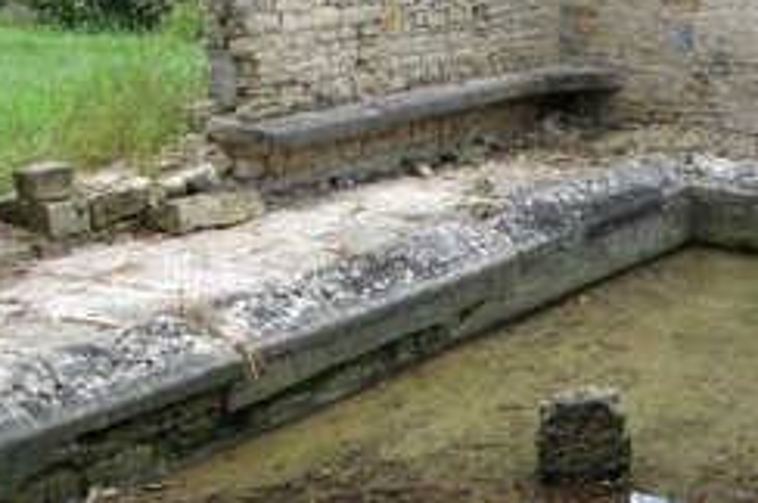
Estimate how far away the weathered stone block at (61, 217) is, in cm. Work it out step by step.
Opposite edges: (32, 217), (90, 217)
Real size: about 31.5 cm
Size in the image = 90 - 32 = 58 px
Focal length: about 1320 px
Distance from the camera = focal length * real size / size in the image = 1320 * 31.5 / 58 = 716.9 cm
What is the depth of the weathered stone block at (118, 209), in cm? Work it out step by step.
Opposite edges: (89, 214), (148, 194)
Real size: about 35.2 cm
Size in the image = sqrt((148 - 89)^2 + (214 - 194)^2) = 62 px
Distance from the camera = focal length * real size / size in the image = 1320 * 35.2 / 62 = 749.4 cm
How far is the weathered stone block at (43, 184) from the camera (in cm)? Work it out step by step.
Opposite edges: (13, 184), (74, 178)
Real size: about 33.1 cm
Size in the image = sqrt((74 - 13)^2 + (184 - 178)^2) = 61 px
Distance from the camera = focal length * real size / size in the image = 1320 * 33.1 / 61 = 716.3 cm
